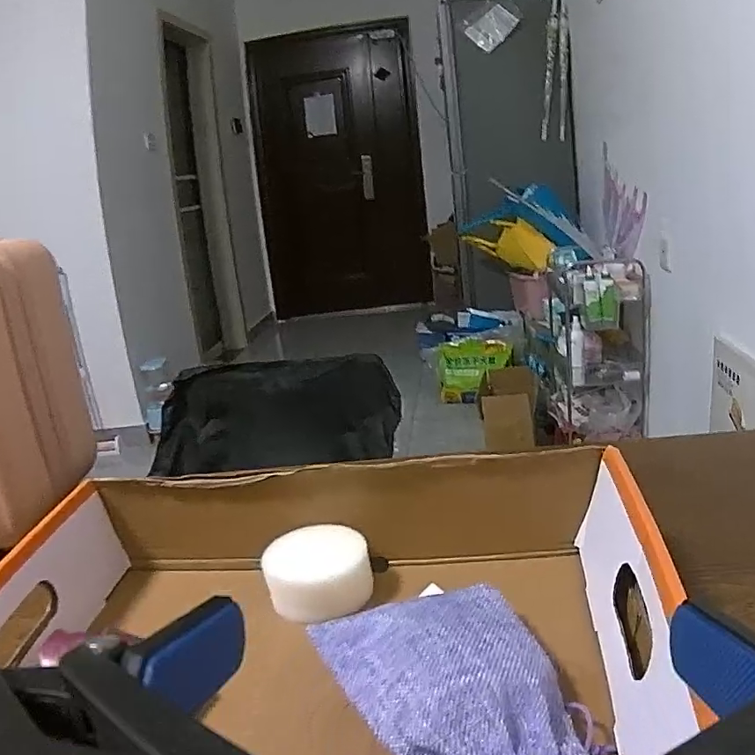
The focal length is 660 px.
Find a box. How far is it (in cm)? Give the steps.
Pixel: (509, 392)
Endpoints: (480, 409), (534, 409)
Size in the image = 534 - 480 = 54 px
Actual size ~ 17.1 cm
Distance from the camera = focal length * actual size / size in the image = 660 * 17.1 / 54 = 209.0 cm
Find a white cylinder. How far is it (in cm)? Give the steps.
Pixel: (318, 575)
Endpoints: (267, 587), (369, 558)
Size in the image = sqrt((369 - 267)**2 + (587 - 558)**2) = 106 px
Actual size ~ 5.9 cm
Distance from the camera = focal length * actual size / size in the image = 660 * 5.9 / 106 = 36.7 cm
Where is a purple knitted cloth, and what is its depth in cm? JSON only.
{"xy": [450, 682], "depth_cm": 24.3}
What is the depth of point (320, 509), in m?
0.382
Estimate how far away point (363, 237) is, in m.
4.526
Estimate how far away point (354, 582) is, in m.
0.347
